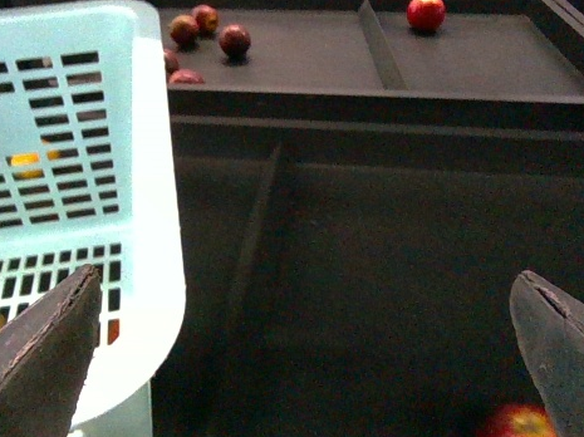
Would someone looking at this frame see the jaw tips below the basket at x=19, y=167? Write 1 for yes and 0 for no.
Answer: 1
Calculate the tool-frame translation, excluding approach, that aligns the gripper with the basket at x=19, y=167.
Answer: left 20.0 cm; down 12.0 cm
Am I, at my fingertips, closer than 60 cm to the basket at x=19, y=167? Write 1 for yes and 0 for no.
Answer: 1
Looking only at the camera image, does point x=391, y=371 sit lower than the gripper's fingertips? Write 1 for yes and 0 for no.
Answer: 1
